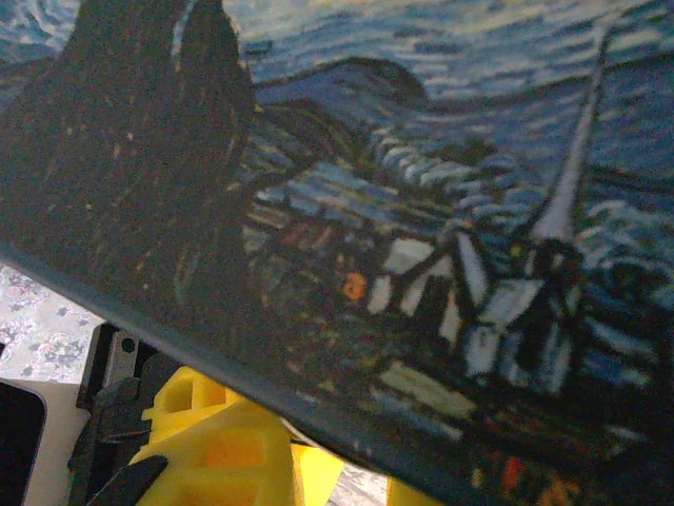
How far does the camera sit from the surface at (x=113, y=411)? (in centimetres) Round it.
Roughly 14 centimetres
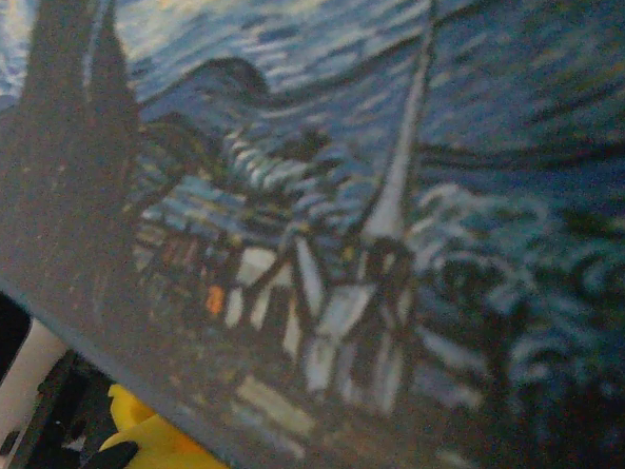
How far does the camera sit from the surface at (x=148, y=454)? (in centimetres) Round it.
Roughly 6 centimetres
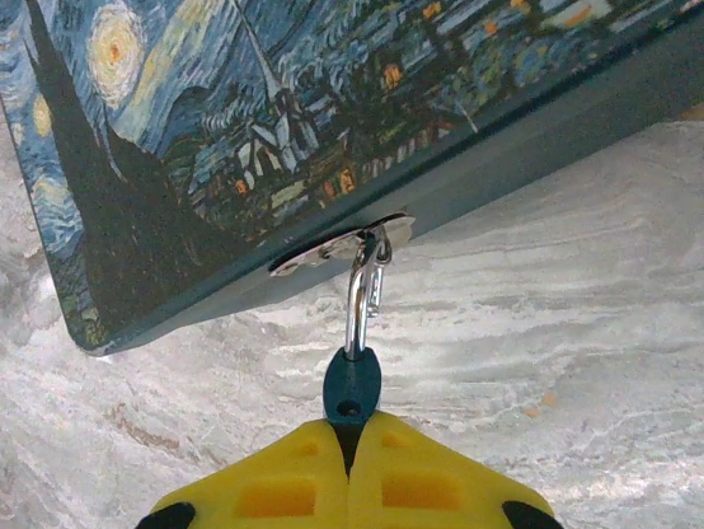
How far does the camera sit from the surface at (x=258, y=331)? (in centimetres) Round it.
Roughly 21 centimetres
